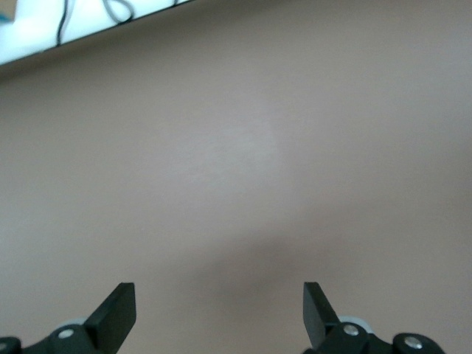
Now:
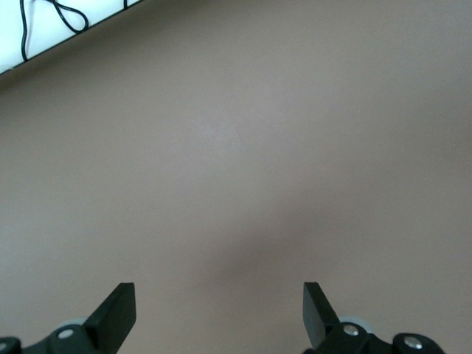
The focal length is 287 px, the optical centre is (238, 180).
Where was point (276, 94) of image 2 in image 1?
[324, 114]
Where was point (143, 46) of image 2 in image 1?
[189, 46]
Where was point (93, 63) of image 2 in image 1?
[132, 56]
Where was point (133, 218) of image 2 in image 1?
[149, 230]
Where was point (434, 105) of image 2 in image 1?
out of view
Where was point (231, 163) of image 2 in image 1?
[269, 181]
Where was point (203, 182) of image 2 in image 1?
[236, 199]
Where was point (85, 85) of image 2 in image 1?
[119, 77]
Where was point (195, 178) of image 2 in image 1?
[227, 193]
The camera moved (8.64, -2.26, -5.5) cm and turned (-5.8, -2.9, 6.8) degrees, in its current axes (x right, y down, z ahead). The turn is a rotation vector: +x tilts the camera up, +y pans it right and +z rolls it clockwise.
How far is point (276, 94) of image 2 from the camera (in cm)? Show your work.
Match in image 1: (324, 114)
Lens distortion: small
Corrected for the turn = (324, 114) rotated by (5.8, 2.9, -6.8) degrees = (332, 70)
Disparity in x = 332 − 276 = 56 px
Pixels from centre = 332 − 238 = 94 px
Depth = (focal length × move right − pixels from centre × move ahead) ÷ disparity = (287 × 8.64 − 94 × (-5.5)) ÷ 56 = (2479.68 − (-517)) ÷ 56 = 2996.68 ÷ 56 = 53.5 cm
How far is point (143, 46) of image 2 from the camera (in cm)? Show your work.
Match in image 1: (189, 46)
Lens distortion: small
Corrected for the turn = (189, 46) rotated by (5.8, 2.9, -6.8) degrees = (184, 17)
Disparity in x = 184 − 143 = 41 px
Pixels from centre = 184 − 238 = -54 px
Depth = (focal length × move right − pixels from centre × move ahead) ÷ disparity = (287 × 8.64 − (-54) × (-5.5)) ÷ 41 = (2479.68 − 297) ÷ 41 = 2182.68 ÷ 41 = 53.2 cm
